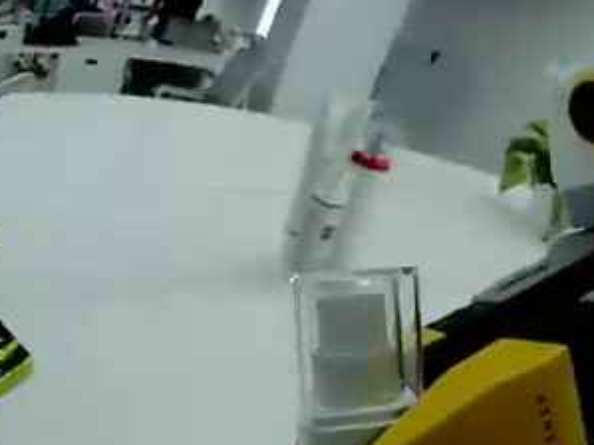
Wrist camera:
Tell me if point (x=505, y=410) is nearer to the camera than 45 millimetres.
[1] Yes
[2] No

2

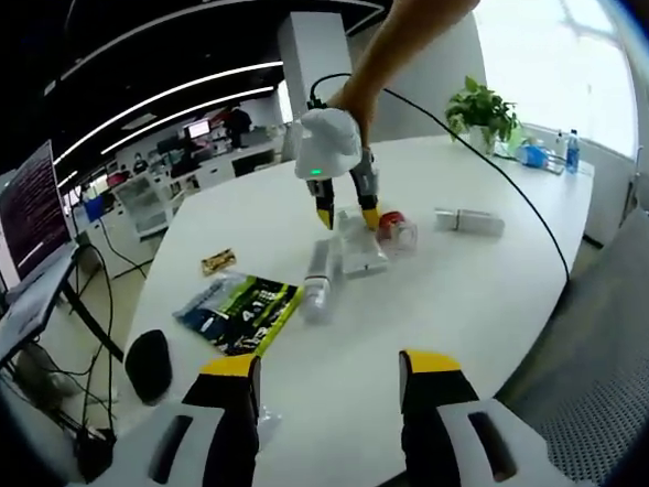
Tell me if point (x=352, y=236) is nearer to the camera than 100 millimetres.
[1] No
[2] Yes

1

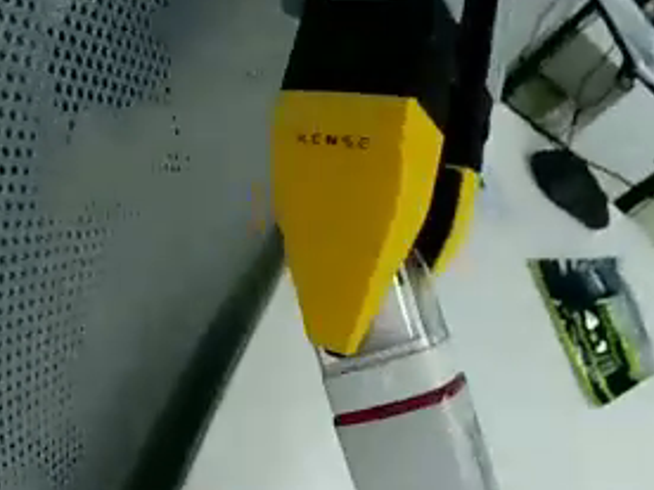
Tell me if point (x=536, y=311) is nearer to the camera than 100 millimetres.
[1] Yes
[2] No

2

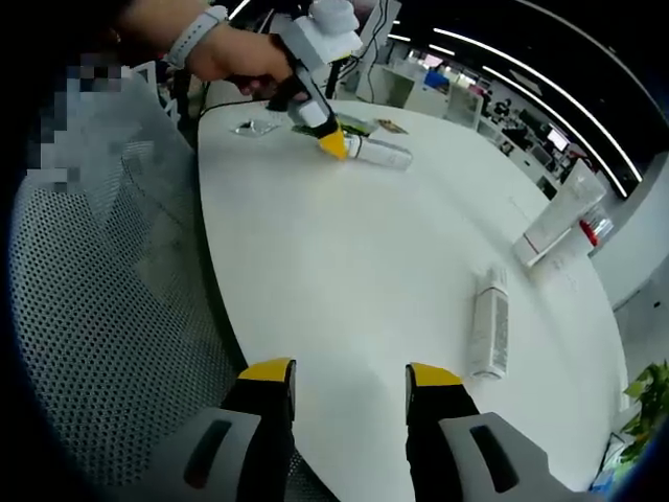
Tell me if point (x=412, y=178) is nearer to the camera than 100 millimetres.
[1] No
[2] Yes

1

